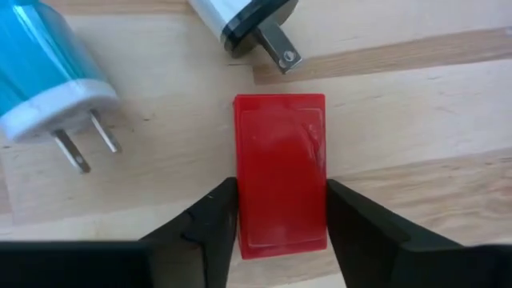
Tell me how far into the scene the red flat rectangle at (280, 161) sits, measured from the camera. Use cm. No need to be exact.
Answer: 10 cm
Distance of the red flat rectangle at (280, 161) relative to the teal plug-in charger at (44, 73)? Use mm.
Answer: 75 mm
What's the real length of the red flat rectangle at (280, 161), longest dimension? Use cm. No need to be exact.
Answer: 6 cm
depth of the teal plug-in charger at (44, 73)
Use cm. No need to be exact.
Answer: 7 cm
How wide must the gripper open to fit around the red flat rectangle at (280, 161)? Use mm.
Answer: 33 mm
